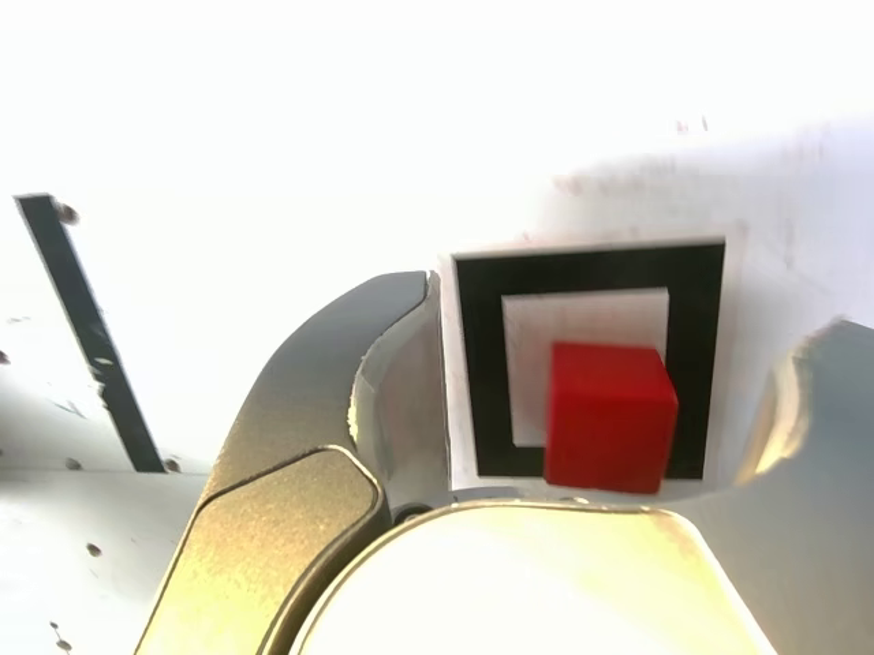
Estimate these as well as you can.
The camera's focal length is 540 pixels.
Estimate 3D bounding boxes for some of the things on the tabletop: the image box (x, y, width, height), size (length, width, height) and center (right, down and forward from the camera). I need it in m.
red cube: [544, 343, 133, 151], [0.042, 0.041, 0.039], [0.062, 0.031, 0.201] m

